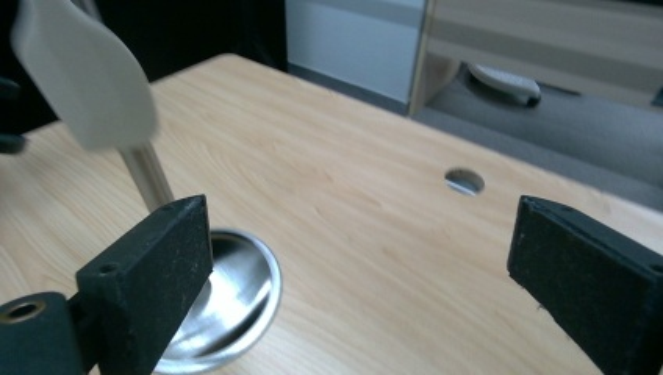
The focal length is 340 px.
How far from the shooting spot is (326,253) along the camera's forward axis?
13.69 inches

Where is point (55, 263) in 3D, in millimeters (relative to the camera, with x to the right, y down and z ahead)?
(-274, 76, 336)

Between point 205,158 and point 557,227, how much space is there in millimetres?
444

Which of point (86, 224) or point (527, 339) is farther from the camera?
point (86, 224)

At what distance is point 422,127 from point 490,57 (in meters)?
1.00

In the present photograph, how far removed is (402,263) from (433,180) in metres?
0.14

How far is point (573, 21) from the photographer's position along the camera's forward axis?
1094mm

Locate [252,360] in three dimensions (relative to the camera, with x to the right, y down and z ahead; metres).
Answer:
(-0.063, 0.139, 0.272)

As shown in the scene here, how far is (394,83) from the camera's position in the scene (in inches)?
61.23

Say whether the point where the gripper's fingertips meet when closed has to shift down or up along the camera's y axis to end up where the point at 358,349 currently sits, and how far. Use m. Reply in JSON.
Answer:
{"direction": "down", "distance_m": 0.128}

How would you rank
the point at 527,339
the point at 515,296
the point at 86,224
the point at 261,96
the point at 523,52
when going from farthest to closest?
the point at 523,52 → the point at 261,96 → the point at 86,224 → the point at 515,296 → the point at 527,339

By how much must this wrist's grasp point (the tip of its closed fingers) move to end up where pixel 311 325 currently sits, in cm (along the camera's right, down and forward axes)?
(-2.5, 11.3, 18.1)

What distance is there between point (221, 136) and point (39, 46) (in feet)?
1.18

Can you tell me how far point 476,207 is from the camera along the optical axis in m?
0.40

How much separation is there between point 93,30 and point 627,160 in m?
1.85

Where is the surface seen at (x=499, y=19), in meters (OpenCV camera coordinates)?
(0.607, -0.603, 1.213)

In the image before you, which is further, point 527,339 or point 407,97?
point 407,97

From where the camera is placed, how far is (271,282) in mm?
318

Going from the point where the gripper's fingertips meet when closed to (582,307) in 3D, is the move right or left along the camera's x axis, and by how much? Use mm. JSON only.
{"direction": "right", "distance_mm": 44}

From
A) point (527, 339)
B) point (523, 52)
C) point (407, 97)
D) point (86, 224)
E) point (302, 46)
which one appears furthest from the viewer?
point (302, 46)

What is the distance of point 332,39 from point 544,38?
0.88 meters

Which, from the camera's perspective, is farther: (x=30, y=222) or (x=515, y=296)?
(x=30, y=222)

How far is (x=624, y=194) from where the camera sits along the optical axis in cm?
126.6

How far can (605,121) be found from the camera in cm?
162.8

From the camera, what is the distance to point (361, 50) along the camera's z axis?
155.5 cm

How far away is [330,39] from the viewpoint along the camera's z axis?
161.9cm

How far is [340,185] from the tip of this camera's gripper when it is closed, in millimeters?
311
